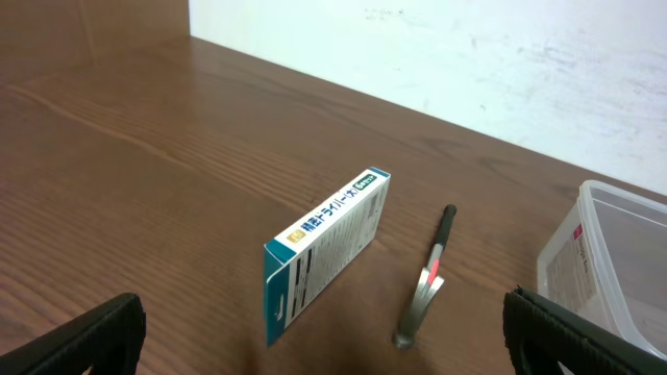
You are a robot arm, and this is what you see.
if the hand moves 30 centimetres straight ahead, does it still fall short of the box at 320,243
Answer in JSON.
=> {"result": false}
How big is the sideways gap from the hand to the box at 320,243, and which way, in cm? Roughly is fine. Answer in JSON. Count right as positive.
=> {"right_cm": -1}
